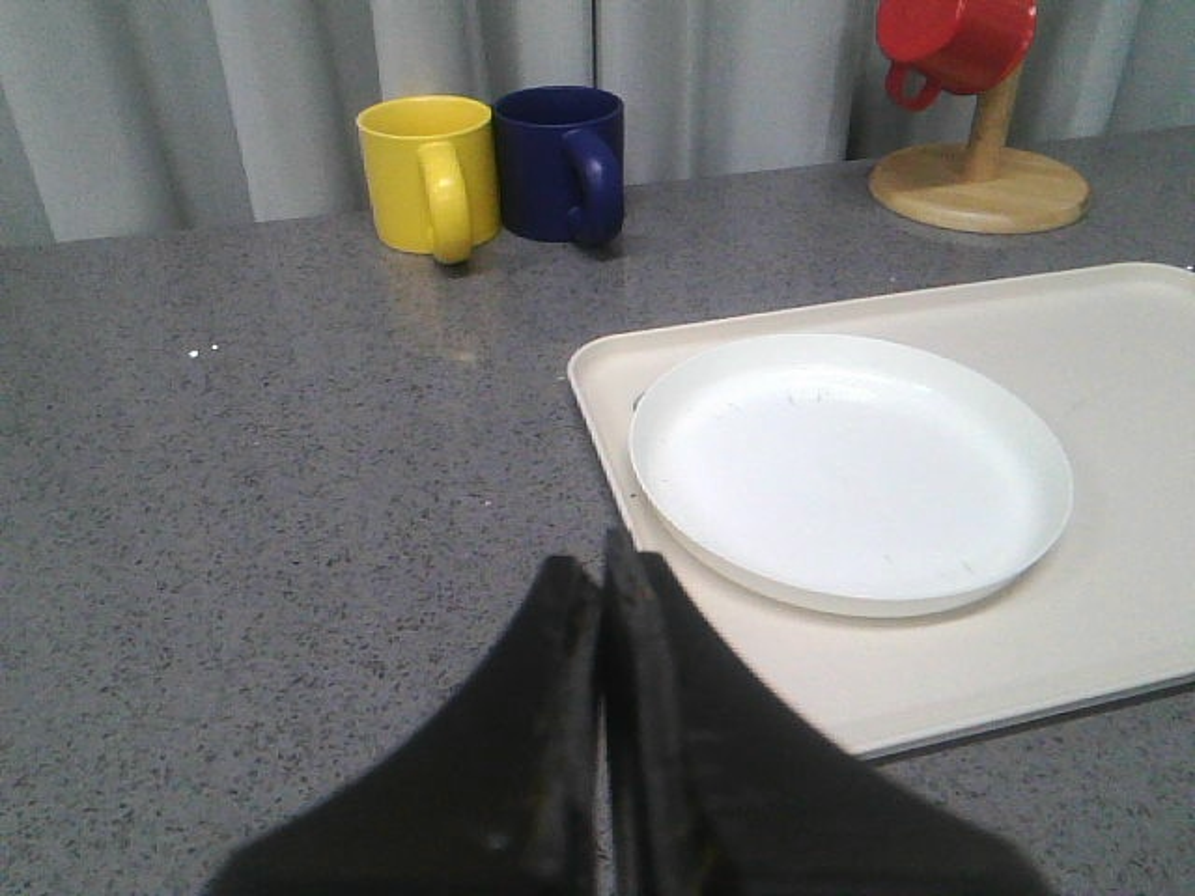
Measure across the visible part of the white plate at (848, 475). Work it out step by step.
True size ~ 18.1 cm
Opposite edges: (630, 438), (1069, 511)
Apparent size = sqrt((1069 - 630)**2 + (511 - 438)**2) = 445 px
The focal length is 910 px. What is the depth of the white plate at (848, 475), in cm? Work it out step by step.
Depth = focal length * true size / apparent size = 910 * 18.1 / 445 = 37.0 cm
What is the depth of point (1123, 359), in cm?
48.2
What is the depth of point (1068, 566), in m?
0.362
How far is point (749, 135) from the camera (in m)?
0.711
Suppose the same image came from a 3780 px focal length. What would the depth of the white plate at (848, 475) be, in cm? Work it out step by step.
Depth = focal length * true size / apparent size = 3780 * 18.1 / 445 = 153.7 cm
